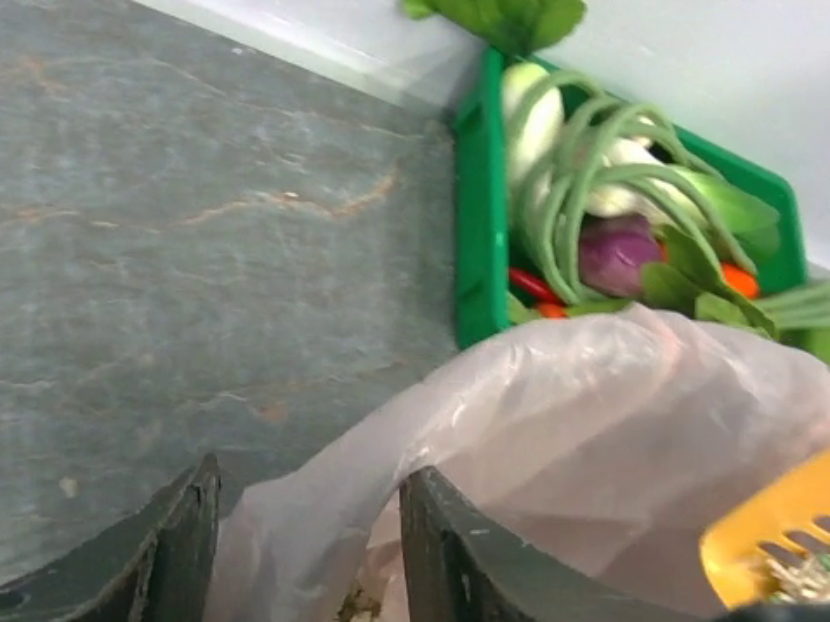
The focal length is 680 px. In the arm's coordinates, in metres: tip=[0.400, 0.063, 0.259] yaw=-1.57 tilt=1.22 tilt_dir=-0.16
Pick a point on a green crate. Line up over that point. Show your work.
Green crate: at (485, 256)
Where the gripper would land: (309, 472)
Offset right in the image ≈ 0.213 m
Offset up in the image ≈ 0.200 m
Image right, in the arm's axes = (cos(yaw), sin(yaw)) = (cos(-1.57), sin(-1.57)) = (0.001, -1.000)
Image up, in the arm's axes = (-sin(yaw), cos(yaw)) = (1.000, 0.001)
Move = offset right * image right + offset up * image up = 0.213 * (0.001, -1.000) + 0.200 * (1.000, 0.001) = (0.200, -0.213) m
Target = tip + move = (0.400, 0.063) + (0.200, -0.213) = (0.600, -0.150) m
Distance to move = sqrt(0.200^2 + (-0.213)^2) = 0.292 m
Already lined up (within 0.02 m)? 0.292 >= 0.02, so no
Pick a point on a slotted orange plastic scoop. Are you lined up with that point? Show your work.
Slotted orange plastic scoop: at (813, 511)
Where the gripper would land: (309, 472)
Offset right in the image ≈ 0.131 m
Offset up in the image ≈ -0.005 m
Image right, in the arm's axes = (cos(yaw), sin(yaw)) = (cos(-1.57), sin(-1.57)) = (0.001, -1.000)
Image up, in the arm's axes = (-sin(yaw), cos(yaw)) = (1.000, 0.001)
Move = offset right * image right + offset up * image up = 0.131 * (0.001, -1.000) + (-0.005) * (1.000, 0.001) = (-0.005, -0.131) m
Target = tip + move = (0.400, 0.063) + (-0.005, -0.131) = (0.395, -0.068) m
Distance to move = sqrt((-0.005)^2 + (-0.131)^2) = 0.131 m
Lined up (within 0.02 m)? 0.131 >= 0.02, so no
